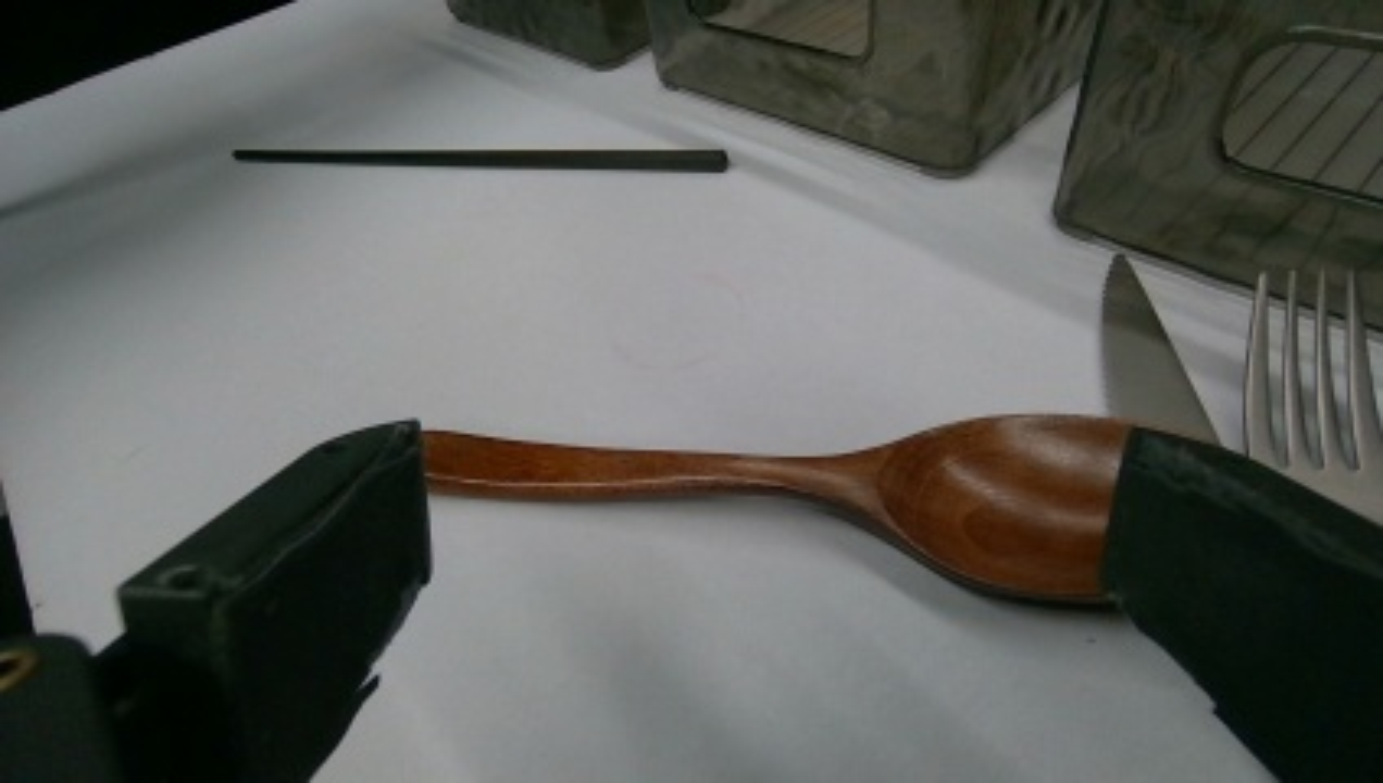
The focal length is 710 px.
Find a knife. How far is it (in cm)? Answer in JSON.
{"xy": [1143, 350], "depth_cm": 16.7}
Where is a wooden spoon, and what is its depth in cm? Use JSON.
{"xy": [784, 481], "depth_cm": 15.1}
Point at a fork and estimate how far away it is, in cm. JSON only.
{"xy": [1352, 484], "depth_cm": 13.5}
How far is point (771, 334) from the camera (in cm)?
19.3
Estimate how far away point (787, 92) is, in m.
0.252
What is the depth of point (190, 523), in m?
0.185
